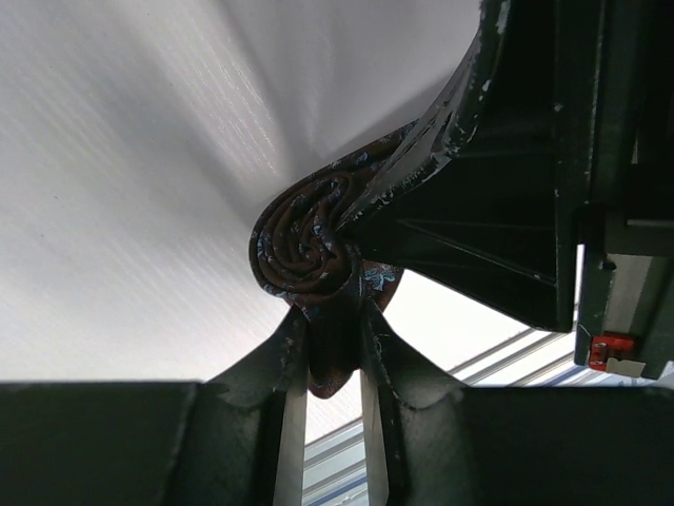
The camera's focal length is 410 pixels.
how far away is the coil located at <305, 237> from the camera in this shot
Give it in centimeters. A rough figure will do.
Roughly 14 centimeters from the viewpoint.
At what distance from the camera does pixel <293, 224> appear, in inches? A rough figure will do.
Roughly 6 inches.
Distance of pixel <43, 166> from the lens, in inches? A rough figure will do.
Looks like 5 inches.
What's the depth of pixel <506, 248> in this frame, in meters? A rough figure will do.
It's roughly 0.10 meters from the lens.
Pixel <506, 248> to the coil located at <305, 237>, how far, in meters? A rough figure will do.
I'd say 0.07 meters.
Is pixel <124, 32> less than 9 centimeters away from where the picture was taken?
no
